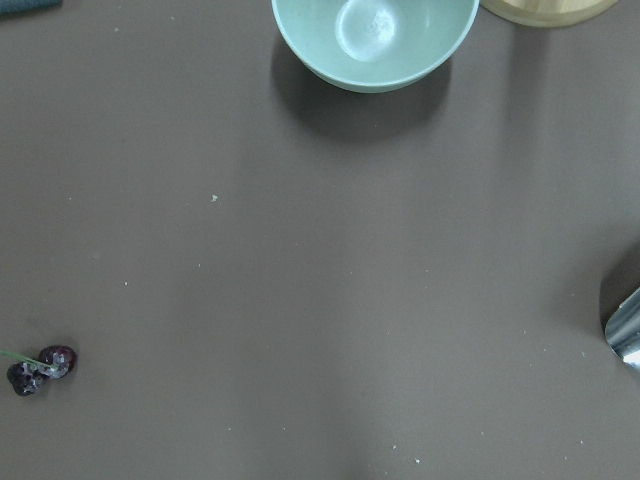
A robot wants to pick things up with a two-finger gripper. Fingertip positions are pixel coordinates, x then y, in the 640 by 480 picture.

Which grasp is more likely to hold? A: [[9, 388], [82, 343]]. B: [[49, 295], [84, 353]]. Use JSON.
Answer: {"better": "A", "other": "slips"}

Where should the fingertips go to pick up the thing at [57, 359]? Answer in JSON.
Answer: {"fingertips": [[32, 340], [60, 395]]}

